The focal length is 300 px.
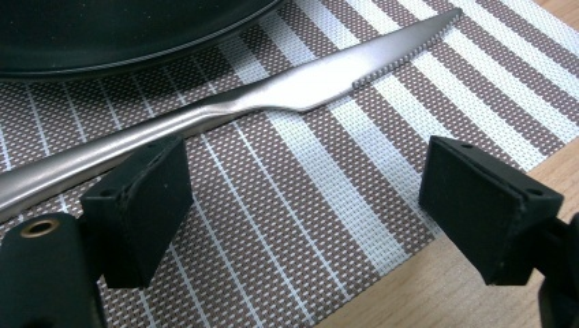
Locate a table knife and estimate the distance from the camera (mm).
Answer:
(287,85), 116 mm

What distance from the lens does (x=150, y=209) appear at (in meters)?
0.069

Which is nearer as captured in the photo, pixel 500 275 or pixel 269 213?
pixel 500 275

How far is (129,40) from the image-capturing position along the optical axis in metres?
0.115

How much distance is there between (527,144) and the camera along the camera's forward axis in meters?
0.113

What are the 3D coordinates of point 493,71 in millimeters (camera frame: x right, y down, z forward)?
(89, -40, 128)

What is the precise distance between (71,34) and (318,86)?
0.335 feet

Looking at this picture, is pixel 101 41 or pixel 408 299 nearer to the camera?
pixel 408 299

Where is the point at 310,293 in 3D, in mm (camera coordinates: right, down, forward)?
(6, 38, 88)

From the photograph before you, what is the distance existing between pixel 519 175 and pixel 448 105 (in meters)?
0.061

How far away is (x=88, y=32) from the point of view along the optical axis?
0.120m

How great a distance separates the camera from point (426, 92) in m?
0.122

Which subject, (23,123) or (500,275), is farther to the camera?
(23,123)

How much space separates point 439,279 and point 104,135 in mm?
121

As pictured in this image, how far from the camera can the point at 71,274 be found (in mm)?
46

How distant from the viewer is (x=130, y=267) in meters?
0.063

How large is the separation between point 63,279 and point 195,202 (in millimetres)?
54

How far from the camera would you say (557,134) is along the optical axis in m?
0.115
